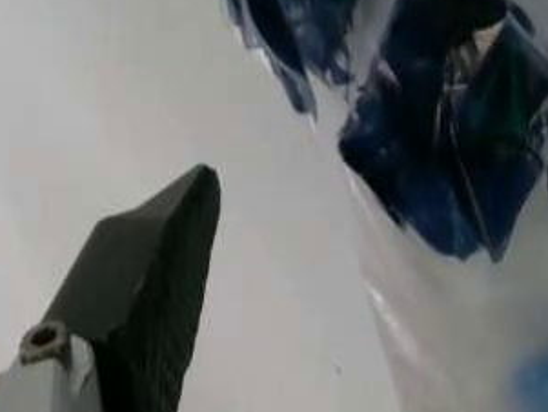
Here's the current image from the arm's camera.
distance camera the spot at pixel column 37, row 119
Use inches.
14 in

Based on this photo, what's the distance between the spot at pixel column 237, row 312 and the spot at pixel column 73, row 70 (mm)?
118 mm

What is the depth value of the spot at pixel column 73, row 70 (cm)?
29 cm

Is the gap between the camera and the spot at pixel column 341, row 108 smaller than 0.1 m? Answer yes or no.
no

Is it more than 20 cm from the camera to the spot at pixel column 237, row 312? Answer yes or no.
yes

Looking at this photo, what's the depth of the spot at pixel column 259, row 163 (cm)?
22 cm

